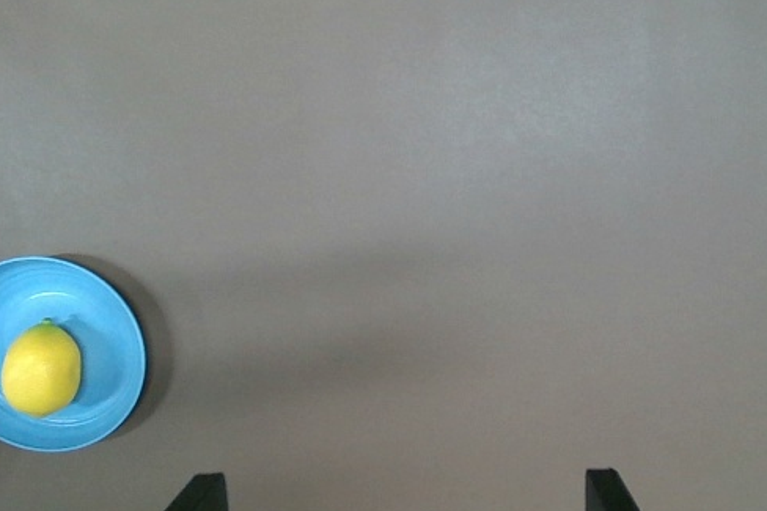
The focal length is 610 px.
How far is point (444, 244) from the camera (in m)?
0.603
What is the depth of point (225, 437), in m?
0.629
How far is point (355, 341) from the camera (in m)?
0.616
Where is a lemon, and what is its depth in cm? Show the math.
Location: (41, 370)
Edges: (12, 342), (71, 401)
Apparent size = sqrt((71 - 12)**2 + (401 - 342)**2) = 83 px
Physical size ~ 7.6 cm
Distance from the camera = focal length * physical size / apparent size = 610 * 7.6 / 83 = 55.9 cm
